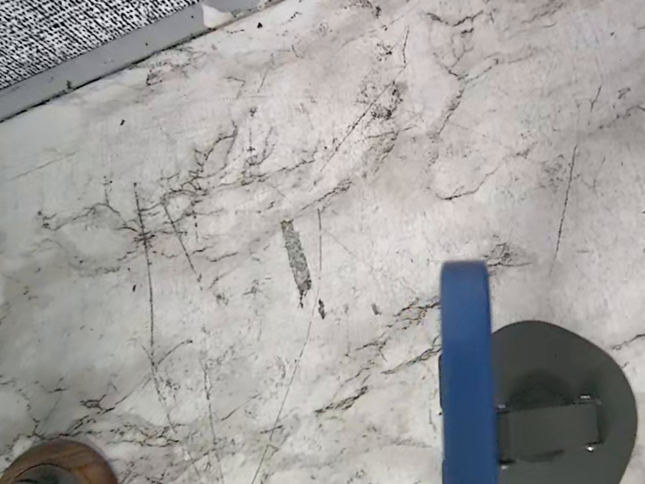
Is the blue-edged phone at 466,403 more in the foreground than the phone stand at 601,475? yes
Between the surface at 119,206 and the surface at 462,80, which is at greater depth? the surface at 119,206
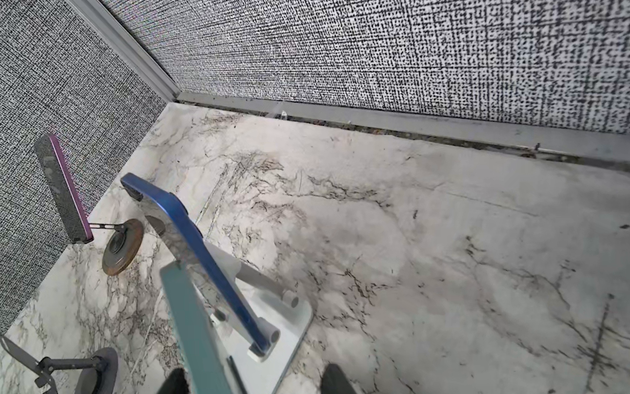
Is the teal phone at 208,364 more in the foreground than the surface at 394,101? yes
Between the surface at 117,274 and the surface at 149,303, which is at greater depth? the surface at 117,274
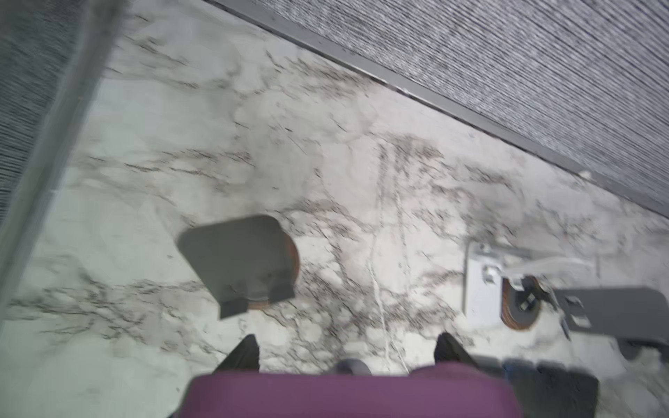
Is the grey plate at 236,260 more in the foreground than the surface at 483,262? yes
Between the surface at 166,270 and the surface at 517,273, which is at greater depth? the surface at 517,273
